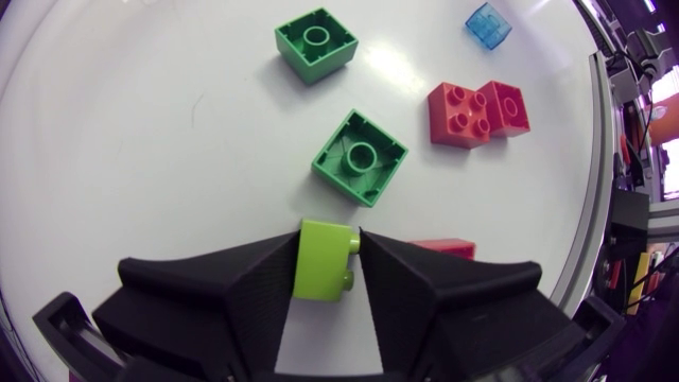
For my lab report, what is the width of the lime brick (millimetres)? Answer: ~20 mm
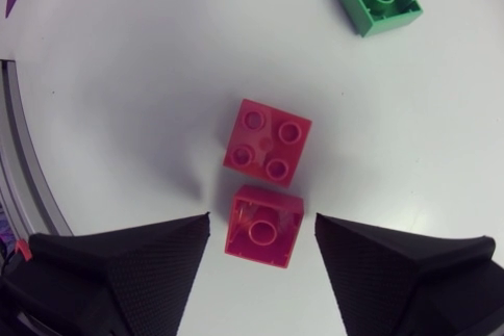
For my lab report, what is the width of the red four-stud brick @ x=267, y=140 (millimetres)? Answer: ~31 mm
